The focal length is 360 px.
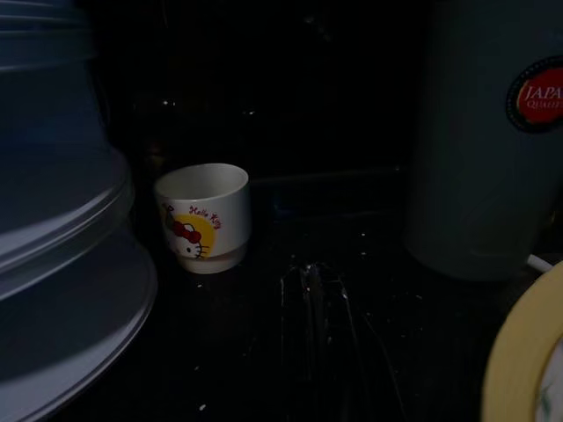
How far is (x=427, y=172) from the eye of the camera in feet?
0.98

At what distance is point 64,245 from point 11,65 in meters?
0.09

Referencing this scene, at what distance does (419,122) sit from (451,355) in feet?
0.60

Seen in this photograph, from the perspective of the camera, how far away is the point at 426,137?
29.1 centimetres

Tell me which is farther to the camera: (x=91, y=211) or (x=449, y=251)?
(x=449, y=251)

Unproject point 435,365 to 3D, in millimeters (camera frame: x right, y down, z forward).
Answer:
(104, 108, 250)

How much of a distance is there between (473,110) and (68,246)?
0.894ft

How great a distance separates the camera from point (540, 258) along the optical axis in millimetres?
360

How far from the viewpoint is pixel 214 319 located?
0.29m

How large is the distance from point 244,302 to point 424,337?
14.4cm

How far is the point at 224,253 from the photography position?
0.33 metres

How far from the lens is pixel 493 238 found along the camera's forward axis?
294mm

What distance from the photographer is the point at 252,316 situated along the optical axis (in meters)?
0.29

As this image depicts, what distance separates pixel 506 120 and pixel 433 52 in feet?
0.24

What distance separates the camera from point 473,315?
0.958 feet

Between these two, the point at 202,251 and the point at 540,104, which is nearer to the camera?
the point at 540,104

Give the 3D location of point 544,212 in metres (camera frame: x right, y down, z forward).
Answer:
(0.207, 0.002, 0.287)

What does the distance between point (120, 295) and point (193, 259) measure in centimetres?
7.0

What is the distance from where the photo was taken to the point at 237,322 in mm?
287

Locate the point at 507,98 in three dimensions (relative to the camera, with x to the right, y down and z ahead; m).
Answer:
(0.145, -0.073, 0.236)
